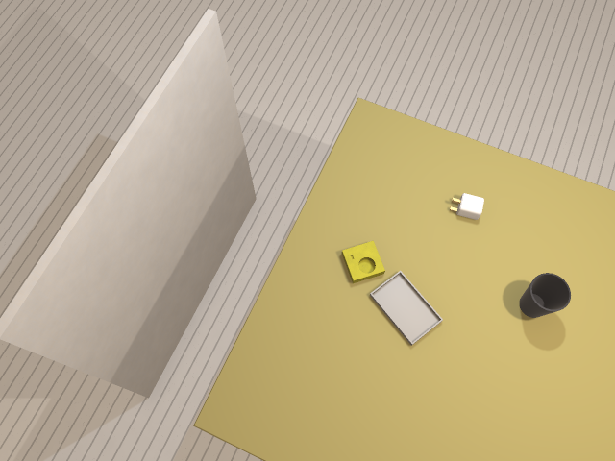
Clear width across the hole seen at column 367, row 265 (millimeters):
33
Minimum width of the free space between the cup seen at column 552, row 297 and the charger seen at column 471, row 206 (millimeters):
168
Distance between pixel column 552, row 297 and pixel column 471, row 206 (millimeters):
227
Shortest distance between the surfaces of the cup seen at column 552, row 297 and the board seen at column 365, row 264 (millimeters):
259
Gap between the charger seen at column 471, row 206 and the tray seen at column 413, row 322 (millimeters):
171
